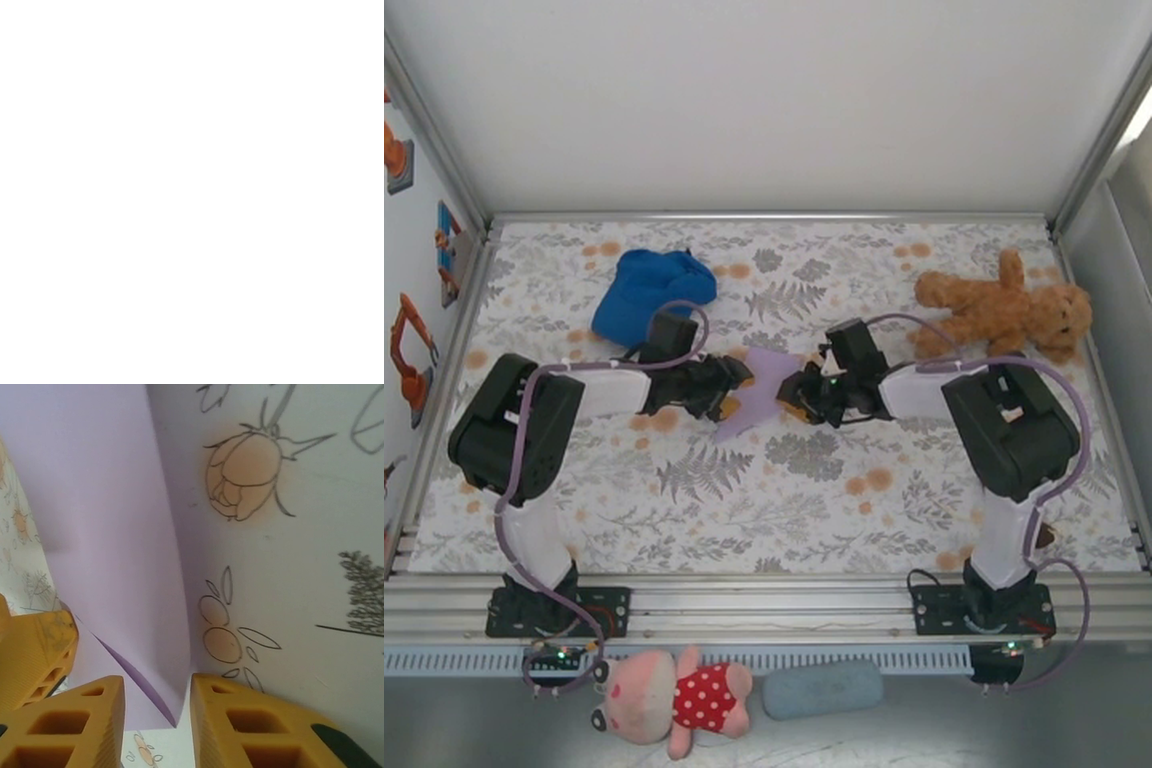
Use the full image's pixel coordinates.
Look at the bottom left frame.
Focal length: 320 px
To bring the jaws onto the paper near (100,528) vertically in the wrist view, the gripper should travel 4cm up.
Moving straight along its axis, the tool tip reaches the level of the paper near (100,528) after 4cm.
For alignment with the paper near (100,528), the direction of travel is left.
